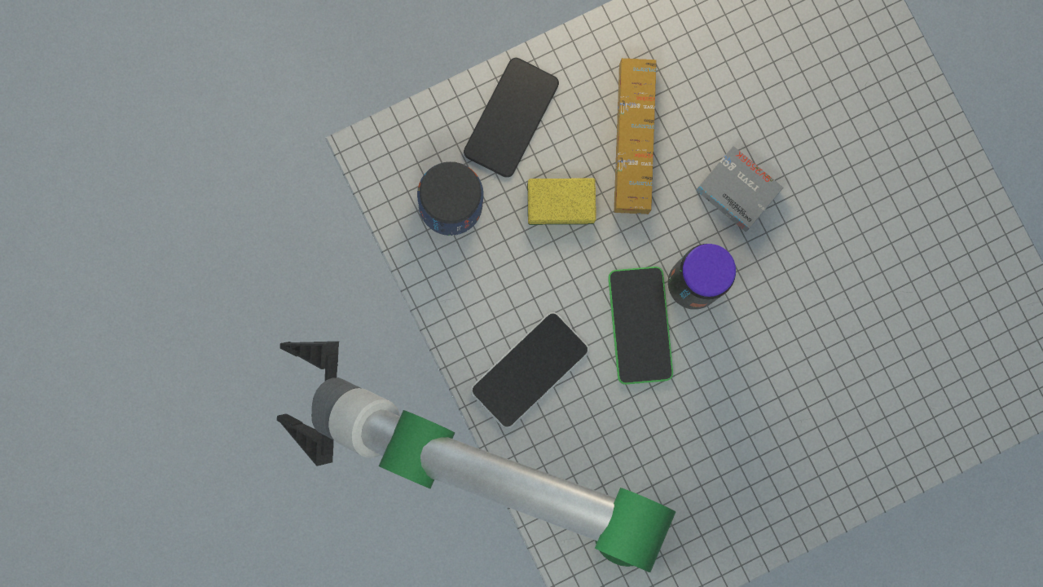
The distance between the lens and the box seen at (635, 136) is 7.5 ft.
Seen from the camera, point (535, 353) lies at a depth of 7.5 ft.
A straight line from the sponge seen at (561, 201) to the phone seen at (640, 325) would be 0.6 ft long.
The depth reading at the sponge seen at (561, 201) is 7.5 ft.
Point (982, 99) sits 10.7 ft from the camera.
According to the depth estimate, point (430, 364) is 10.4 ft from the camera.
